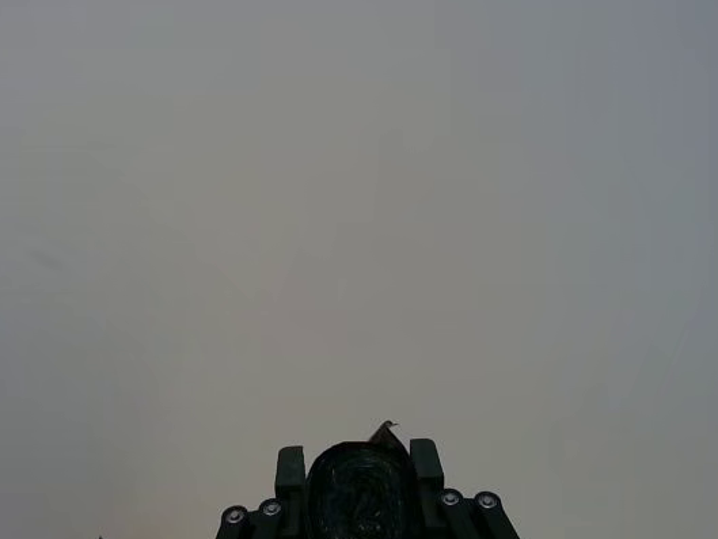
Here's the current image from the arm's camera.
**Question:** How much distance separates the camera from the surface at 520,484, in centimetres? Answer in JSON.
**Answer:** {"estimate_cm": 42.5}

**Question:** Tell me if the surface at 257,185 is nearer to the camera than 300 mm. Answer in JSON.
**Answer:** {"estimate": false}

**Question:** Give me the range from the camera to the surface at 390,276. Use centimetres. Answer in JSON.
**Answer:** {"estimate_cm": 42.4}

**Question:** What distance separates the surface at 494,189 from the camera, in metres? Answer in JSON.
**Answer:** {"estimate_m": 0.402}

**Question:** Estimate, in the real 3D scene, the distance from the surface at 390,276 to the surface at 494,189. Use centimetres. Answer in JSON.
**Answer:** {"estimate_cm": 10.3}

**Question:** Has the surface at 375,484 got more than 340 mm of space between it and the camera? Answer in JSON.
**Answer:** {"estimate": false}

